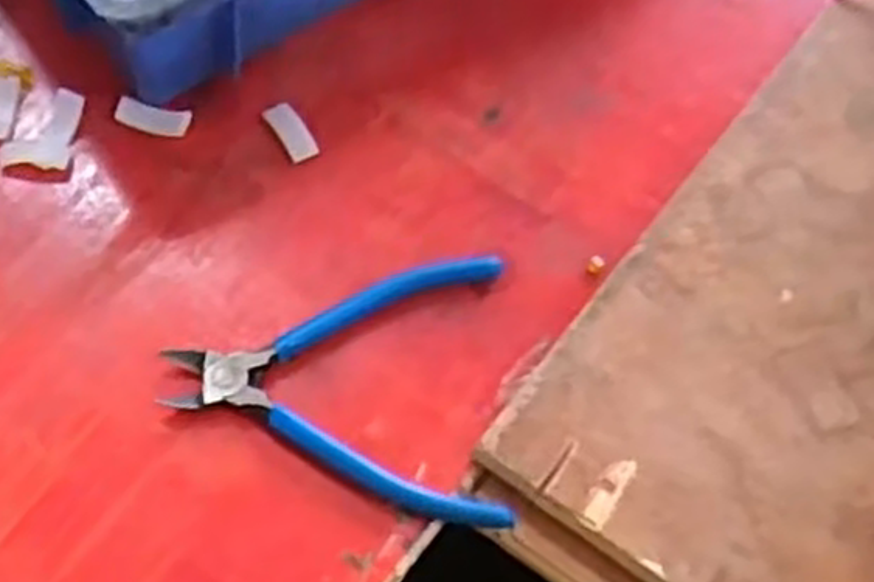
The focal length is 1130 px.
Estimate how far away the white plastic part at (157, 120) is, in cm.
51.7
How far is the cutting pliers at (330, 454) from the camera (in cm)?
46.7
